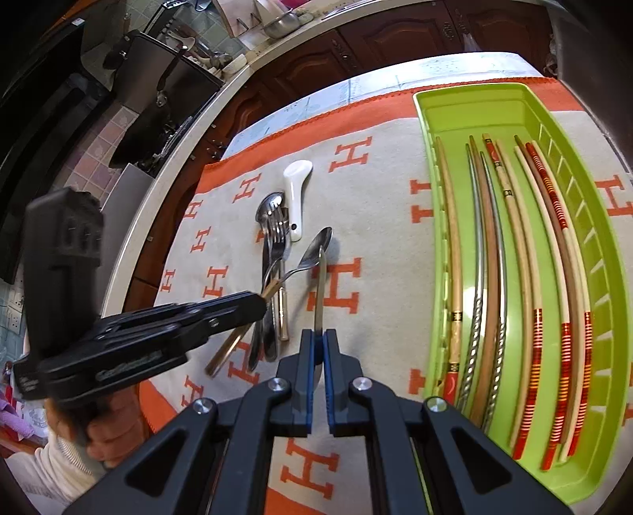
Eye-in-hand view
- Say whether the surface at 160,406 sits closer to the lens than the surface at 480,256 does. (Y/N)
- N.
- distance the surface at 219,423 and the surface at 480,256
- Around 0.160m.
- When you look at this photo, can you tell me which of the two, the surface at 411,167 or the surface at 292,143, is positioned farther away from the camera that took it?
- The surface at 292,143.
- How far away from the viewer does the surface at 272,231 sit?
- Around 0.240m.
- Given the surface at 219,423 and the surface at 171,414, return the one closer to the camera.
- The surface at 219,423.
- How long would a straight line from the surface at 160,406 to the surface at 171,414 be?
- Around 0.042m.
